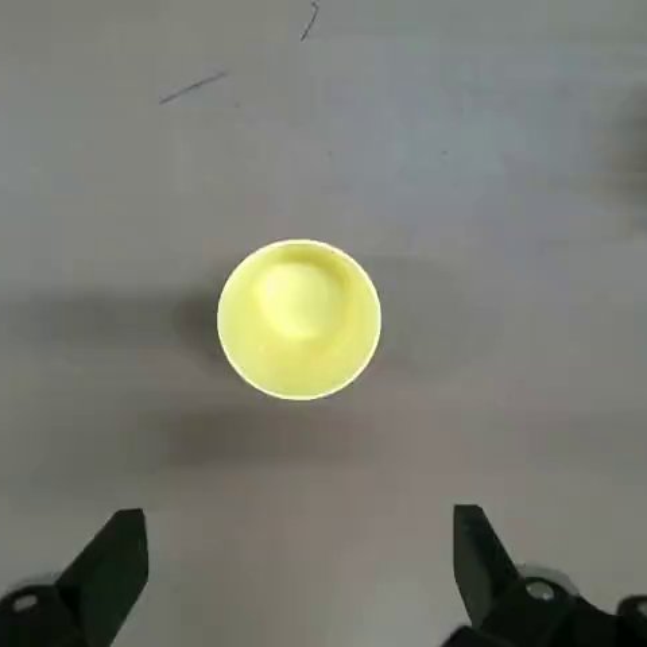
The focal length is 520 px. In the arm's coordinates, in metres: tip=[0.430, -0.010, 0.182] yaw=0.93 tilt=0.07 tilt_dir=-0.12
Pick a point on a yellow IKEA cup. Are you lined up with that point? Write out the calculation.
Yellow IKEA cup: at (301, 322)
Spot straight below the gripper: (309, 405)
Error right in the picture ≈ -0.005 m
Error up in the picture ≈ 0.027 m
Picture right, in the arm's axes = (cos(yaw), sin(yaw)) = (cos(0.93), sin(0.93)) = (0.598, 0.802)
Picture up, in the arm's axes = (-sin(yaw), cos(yaw)) = (-0.802, 0.598)
Move = error right * picture right + error up * picture up = -0.005 * (0.598, 0.802) + 0.027 * (-0.802, 0.598) = (-0.025, 0.012) m
Target = tip + move = (0.430, -0.010) + (-0.025, 0.012) = (0.405, 0.002) m
Length of the move = sqrt((-0.025)^2 + 0.012^2) = 0.028 m
Lined up (within 0.02 m)? 0.028 >= 0.02, so no
